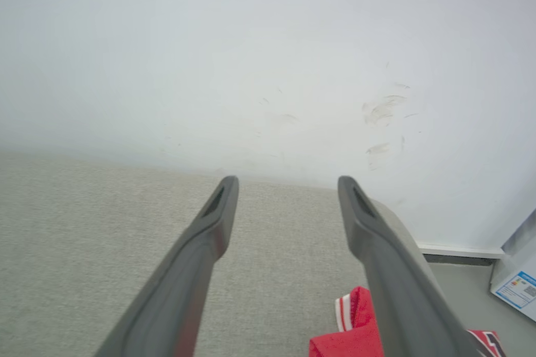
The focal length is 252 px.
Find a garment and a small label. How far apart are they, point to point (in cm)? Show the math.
Garment: pixel (351, 338), depth ≈ 21.4 cm
Small label: pixel (520, 291), depth ≈ 66.6 cm
Gap in the image plane ≈ 62.9 cm
Depth gap = 66.6 - 21.4 = 45.2 cm
Distance = √(gap in the image plane² + depth gap²) = √(62.9² + 45.2²) = 77.5 cm
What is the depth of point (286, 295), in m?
0.263
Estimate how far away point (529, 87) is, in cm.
49.1
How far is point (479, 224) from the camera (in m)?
0.703
